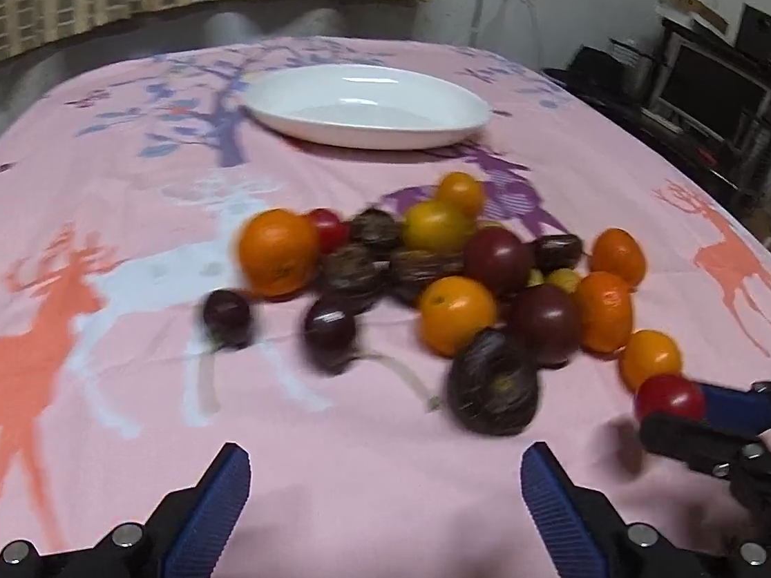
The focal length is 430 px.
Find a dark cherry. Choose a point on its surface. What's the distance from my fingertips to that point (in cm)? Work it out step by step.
Where the fingertips would meet: pixel (384, 451), depth ≈ 13.1 cm
Dark cherry: pixel (226, 311), depth ≈ 18.4 cm
Forward = object depth − fingertip depth = 18.4 − 13.1 = 5.3 cm
Right of the fingertips ≈ -7.2 cm
Down from the fingertips ≈ -4.8 cm
Total distance = √(forward² + right² + down²) = √(5.3² + (-7.2)² + (-4.8)²) = 10.1 cm
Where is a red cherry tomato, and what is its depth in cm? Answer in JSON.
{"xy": [676, 396], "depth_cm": 14.0}
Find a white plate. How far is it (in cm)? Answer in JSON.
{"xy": [346, 106], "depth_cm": 42.4}
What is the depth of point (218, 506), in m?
0.086
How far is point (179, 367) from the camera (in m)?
0.184
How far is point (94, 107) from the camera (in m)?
0.401
